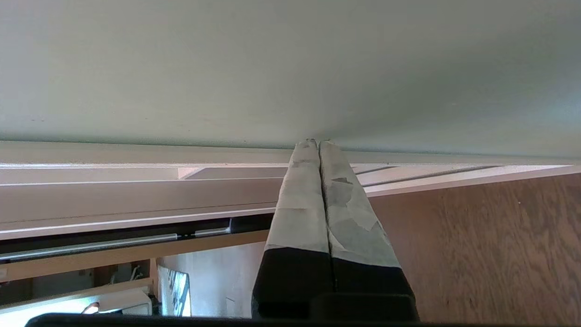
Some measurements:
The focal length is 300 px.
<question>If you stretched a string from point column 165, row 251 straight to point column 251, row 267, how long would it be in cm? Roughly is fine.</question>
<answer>74 centimetres.</answer>
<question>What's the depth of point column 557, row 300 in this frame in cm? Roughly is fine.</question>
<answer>59 centimetres.</answer>
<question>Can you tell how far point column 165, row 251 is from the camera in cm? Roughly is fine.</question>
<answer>99 centimetres.</answer>
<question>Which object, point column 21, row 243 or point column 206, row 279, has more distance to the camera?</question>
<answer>Point column 206, row 279.</answer>
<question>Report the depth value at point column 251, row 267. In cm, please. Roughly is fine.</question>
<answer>165 centimetres.</answer>
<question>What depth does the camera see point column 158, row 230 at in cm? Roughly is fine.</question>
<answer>104 centimetres.</answer>
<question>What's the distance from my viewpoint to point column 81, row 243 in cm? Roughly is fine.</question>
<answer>93 centimetres.</answer>
